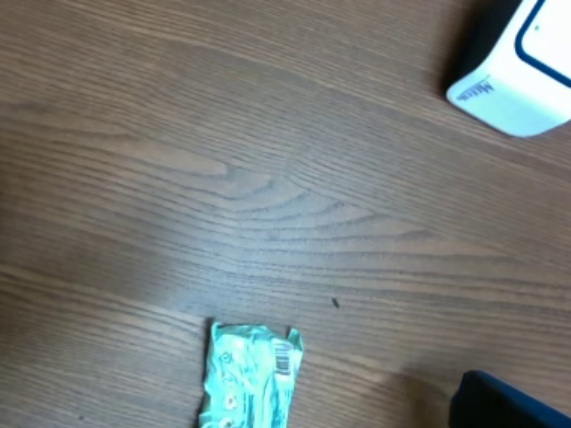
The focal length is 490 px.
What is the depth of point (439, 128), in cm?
42.7
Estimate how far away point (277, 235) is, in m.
0.401
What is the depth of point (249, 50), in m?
0.403
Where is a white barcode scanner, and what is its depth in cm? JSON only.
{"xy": [567, 12], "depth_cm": 35.7}
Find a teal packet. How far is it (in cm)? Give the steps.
Location: (252, 356)
Opposite edges: (203, 403), (288, 414)
Apparent size = √((288 - 203)² + (414 - 403)²) = 86 px
Actual size ≈ 6.5 cm
Distance = focal length × actual size / apparent size = 490 × 6.5 / 86 = 37.0 cm
